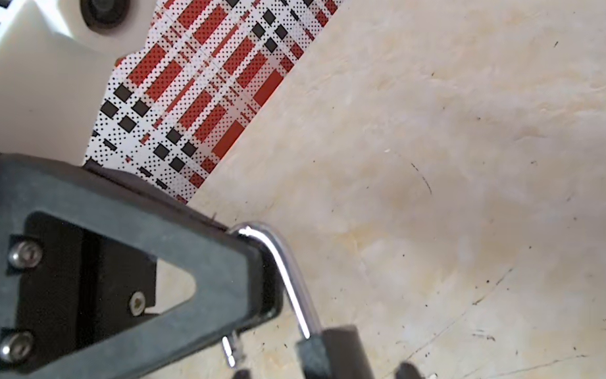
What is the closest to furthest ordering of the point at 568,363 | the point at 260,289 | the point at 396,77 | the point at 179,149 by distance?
the point at 260,289, the point at 568,363, the point at 396,77, the point at 179,149

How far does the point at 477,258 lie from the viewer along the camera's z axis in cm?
33.6

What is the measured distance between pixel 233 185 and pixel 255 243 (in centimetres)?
54.6

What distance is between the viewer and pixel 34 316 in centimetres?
11.9

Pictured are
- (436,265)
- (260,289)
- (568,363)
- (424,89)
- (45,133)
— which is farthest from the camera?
(424,89)

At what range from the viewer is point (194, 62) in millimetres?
726

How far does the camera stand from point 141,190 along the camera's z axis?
0.472 feet

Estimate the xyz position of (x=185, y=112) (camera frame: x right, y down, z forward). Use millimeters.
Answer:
(-194, -124, 740)

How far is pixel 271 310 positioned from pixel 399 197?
328mm

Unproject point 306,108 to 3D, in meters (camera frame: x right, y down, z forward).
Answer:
(0.008, -0.110, 0.627)

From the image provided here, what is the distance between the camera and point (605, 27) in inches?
14.42

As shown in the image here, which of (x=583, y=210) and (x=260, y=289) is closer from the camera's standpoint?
(x=260, y=289)

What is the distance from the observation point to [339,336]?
95 mm

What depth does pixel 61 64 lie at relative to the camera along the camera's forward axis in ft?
0.489

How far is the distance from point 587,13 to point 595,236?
0.219 m

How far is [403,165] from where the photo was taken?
0.442 metres

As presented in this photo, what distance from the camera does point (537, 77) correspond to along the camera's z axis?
387mm

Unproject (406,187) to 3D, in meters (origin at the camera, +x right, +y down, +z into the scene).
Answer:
(0.101, -0.004, 0.421)

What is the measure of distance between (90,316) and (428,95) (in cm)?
41.3

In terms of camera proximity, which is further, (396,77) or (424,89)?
(396,77)

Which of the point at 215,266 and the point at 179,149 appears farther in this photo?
the point at 179,149

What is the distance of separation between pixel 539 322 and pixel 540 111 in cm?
17.1

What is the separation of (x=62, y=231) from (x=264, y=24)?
0.703m
